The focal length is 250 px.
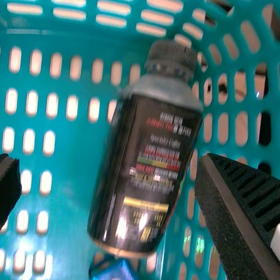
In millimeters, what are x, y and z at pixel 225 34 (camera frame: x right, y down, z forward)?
(61, -75, 177)

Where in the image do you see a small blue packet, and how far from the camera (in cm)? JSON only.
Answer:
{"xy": [116, 279], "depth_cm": 22.1}

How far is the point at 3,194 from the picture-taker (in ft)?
0.314

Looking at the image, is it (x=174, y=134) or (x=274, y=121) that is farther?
(x=174, y=134)

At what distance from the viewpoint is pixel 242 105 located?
170 millimetres

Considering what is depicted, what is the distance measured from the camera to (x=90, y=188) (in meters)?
0.232

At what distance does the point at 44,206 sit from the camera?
0.223 meters

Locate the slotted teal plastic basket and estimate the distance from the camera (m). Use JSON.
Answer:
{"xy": [81, 36], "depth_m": 0.224}

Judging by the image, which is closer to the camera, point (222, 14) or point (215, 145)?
point (222, 14)

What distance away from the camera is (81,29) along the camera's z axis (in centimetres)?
21.6

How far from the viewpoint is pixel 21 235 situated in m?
0.220

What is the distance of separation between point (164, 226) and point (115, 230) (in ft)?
0.122

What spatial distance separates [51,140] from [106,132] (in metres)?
0.051

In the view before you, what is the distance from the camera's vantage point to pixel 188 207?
216mm

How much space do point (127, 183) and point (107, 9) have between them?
0.438 feet

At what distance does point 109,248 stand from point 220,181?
0.115 metres

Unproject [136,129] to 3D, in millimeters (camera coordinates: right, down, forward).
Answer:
(-3, -7, 173)

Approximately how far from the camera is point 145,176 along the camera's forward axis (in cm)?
17.3
